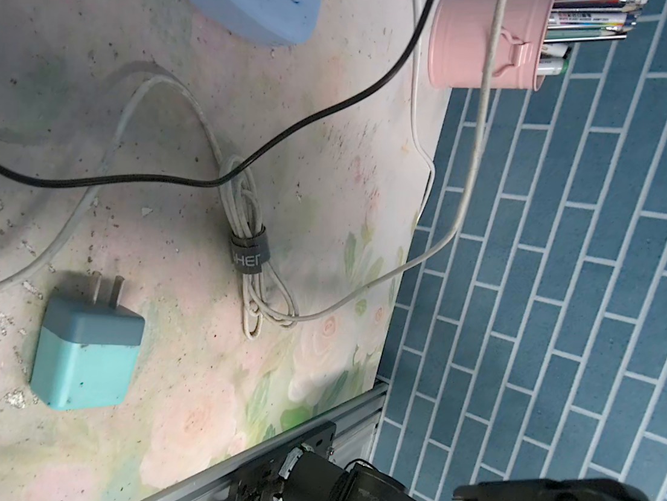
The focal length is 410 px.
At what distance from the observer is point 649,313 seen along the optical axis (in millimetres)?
549

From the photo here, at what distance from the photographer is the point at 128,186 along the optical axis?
20.4cm

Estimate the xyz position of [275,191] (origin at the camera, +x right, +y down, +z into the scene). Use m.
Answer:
(-0.046, -0.039, 0.312)

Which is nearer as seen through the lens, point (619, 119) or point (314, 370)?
point (314, 370)

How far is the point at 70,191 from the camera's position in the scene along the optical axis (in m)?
0.18

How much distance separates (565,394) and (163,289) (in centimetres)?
56.7

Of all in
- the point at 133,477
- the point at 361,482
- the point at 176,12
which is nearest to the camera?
the point at 176,12

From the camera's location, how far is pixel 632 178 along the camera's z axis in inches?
22.51

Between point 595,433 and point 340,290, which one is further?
point 595,433

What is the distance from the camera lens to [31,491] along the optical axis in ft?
0.59

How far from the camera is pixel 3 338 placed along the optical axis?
16.1 centimetres

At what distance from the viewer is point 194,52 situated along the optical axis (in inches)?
8.94

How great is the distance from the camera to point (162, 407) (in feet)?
0.82

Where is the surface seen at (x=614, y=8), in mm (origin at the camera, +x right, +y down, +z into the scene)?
(264, -211, 465)

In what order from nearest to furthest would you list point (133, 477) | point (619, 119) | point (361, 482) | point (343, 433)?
1. point (133, 477)
2. point (361, 482)
3. point (343, 433)
4. point (619, 119)

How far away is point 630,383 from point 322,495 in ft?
1.41

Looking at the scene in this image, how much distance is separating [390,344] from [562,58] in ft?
1.36

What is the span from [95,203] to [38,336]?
0.07 m

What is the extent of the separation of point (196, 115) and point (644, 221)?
1.852 feet

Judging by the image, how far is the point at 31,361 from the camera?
6.79 inches

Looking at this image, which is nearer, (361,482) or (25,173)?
(25,173)

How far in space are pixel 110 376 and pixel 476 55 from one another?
461 mm

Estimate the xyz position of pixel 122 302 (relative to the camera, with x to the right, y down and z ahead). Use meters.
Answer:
(-0.118, 0.027, 0.211)
